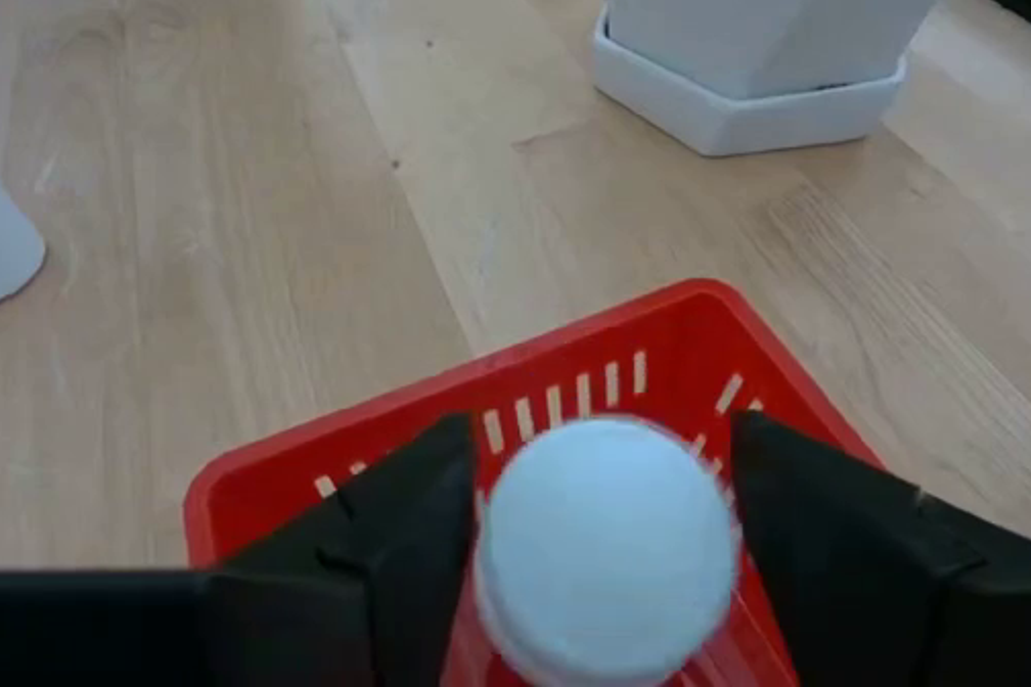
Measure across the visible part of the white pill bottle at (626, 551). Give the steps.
True size ≈ 3.7 cm
Endpoints: (475, 551), (741, 551)
Size in pixels = 741 − 475 = 266 px
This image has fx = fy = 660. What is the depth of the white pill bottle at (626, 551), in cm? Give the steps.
Distance from the camera = focal length × true size ÷ size in pixels = 660 × 3.7 ÷ 266 = 9.2 cm
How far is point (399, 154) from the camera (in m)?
0.257
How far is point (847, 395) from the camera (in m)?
0.190
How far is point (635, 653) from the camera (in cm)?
8.3
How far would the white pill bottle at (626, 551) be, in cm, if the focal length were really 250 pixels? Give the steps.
Distance from the camera = focal length × true size ÷ size in pixels = 250 × 3.7 ÷ 266 = 3.5 cm
